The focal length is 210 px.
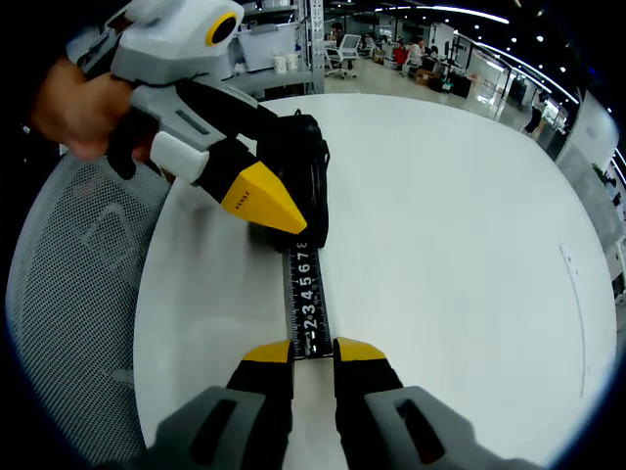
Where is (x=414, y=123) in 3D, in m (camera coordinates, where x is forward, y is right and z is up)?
(0.295, 0.173, 0.211)

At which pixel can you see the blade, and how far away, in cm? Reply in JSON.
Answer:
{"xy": [306, 290], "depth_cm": 13.2}

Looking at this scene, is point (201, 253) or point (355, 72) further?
point (355, 72)

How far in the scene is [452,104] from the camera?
2.303m

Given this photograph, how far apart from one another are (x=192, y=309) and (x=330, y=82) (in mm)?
3469

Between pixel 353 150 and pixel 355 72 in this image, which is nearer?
pixel 353 150

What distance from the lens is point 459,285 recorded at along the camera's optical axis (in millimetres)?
145

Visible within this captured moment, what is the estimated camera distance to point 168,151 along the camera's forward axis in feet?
0.253

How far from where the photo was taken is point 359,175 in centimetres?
21.4

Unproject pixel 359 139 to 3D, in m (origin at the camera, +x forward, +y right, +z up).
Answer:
(0.256, 0.059, 0.142)

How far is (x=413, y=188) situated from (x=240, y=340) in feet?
0.717

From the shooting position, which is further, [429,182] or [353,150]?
[353,150]

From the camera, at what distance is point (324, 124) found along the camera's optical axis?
0.925ft

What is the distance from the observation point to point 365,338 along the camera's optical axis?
12.9cm

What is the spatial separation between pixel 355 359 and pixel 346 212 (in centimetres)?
13.2

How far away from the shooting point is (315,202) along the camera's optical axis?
0.432 feet

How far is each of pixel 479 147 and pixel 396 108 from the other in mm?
186

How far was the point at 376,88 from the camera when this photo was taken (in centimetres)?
237.7
